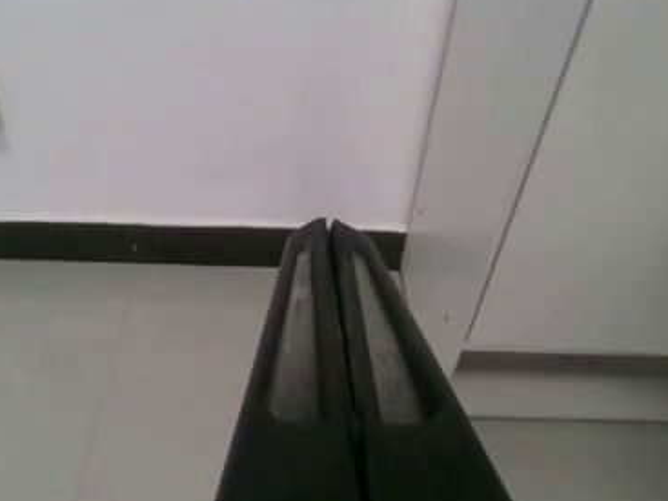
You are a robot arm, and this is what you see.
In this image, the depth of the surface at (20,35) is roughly 21.1 in.
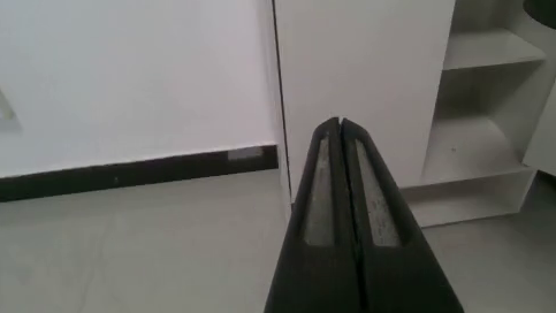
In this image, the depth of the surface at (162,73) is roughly 26.0 in.
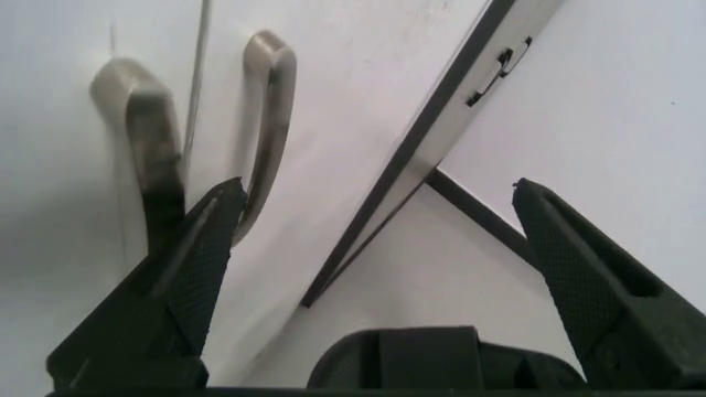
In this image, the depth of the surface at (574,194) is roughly 38.4 in.
